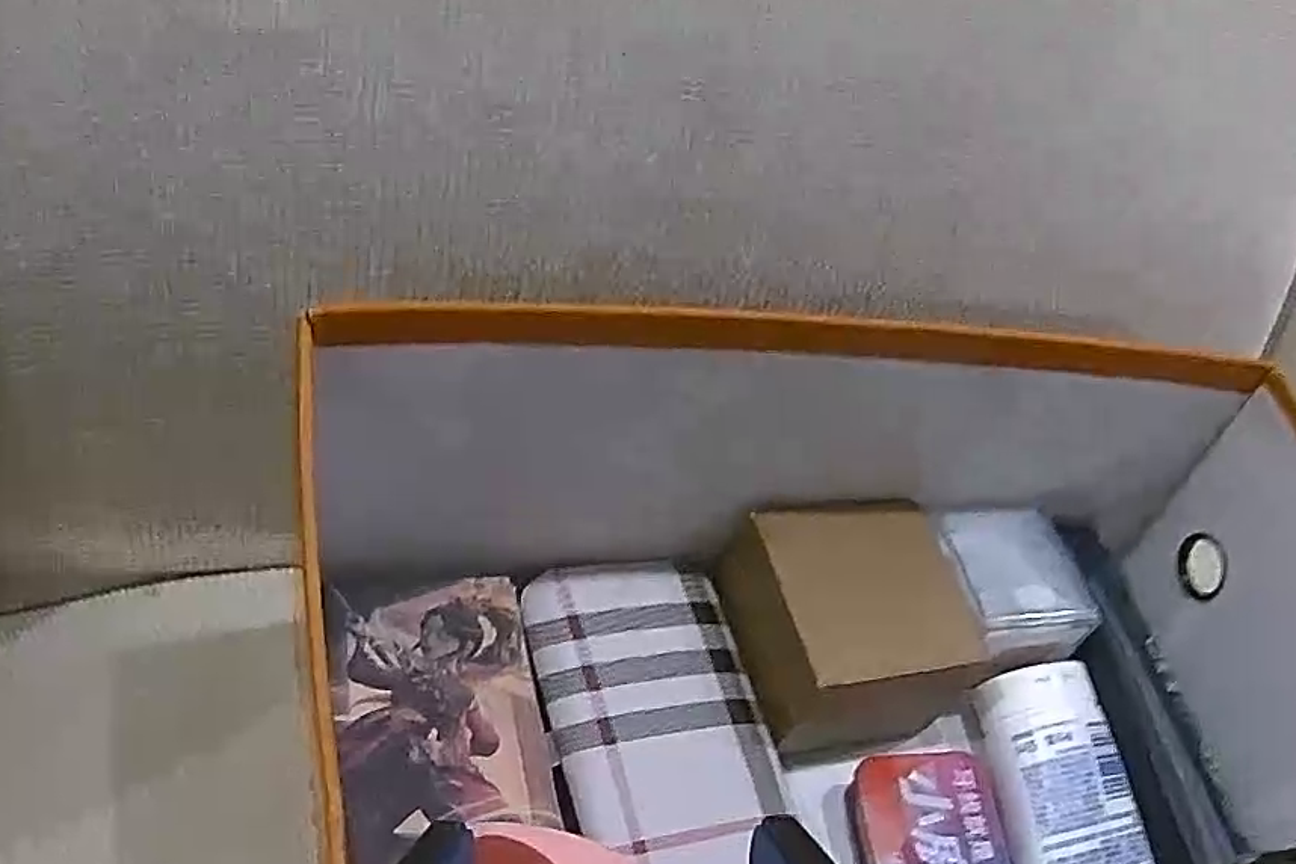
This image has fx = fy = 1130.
Would the robot find the brown box at x=848, y=609 too wide for its fingers, which open to 3 cm?
1: No
2: Yes

2

Horizontally speaking, does the brown box at x=848, y=609 need to move left or right to be in the middle of the image?
1: left
2: right

1

